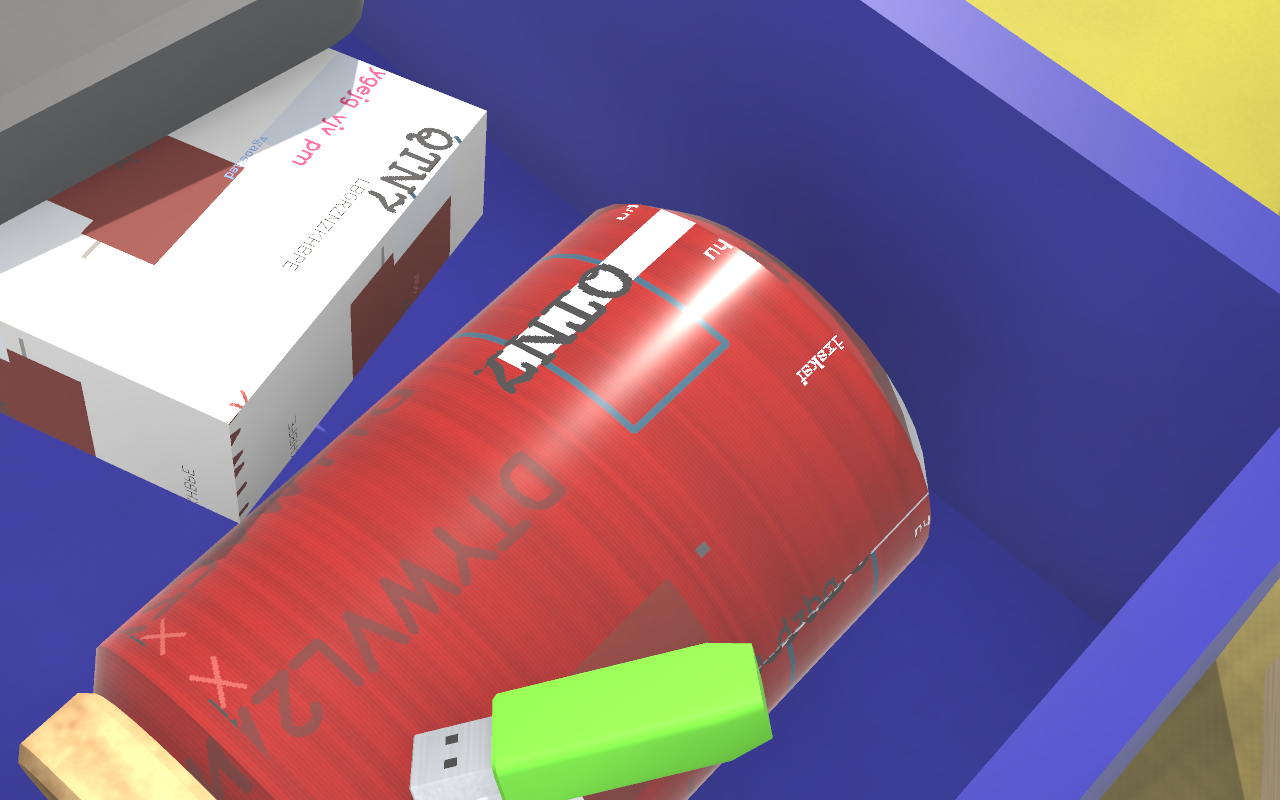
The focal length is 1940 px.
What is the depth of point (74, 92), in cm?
29.8
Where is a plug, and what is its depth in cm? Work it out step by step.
Pixel: (601, 729)
Edge pixels: (411, 775), (763, 691)
Size in the image = √((763 - 411)² + (775 - 691)²) = 362 px
Physical size ≈ 4.9 cm
Depth = focal length · physical size / size in the image = 1940 · 4.9 / 362 = 26.3 cm
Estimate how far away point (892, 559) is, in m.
0.32
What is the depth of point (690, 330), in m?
0.30
